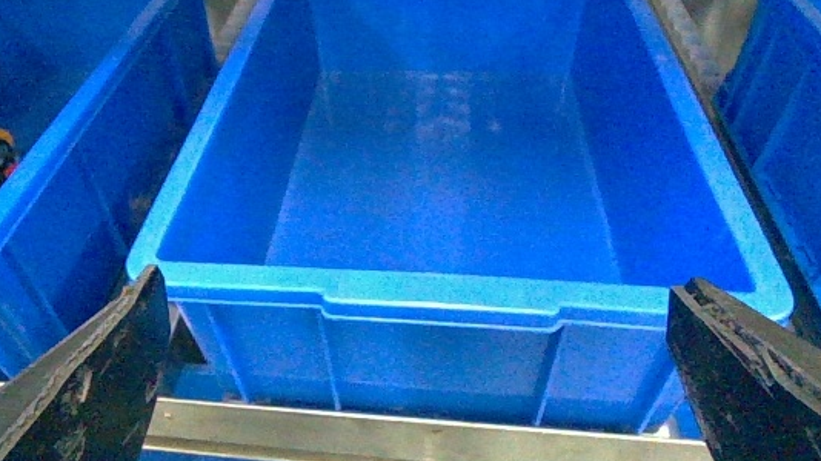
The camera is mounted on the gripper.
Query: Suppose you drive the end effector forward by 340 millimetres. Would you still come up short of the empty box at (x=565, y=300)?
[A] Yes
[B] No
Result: [B] No
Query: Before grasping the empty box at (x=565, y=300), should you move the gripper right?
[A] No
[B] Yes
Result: [B] Yes
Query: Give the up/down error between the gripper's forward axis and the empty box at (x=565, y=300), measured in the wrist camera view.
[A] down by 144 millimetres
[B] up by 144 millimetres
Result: [A] down by 144 millimetres
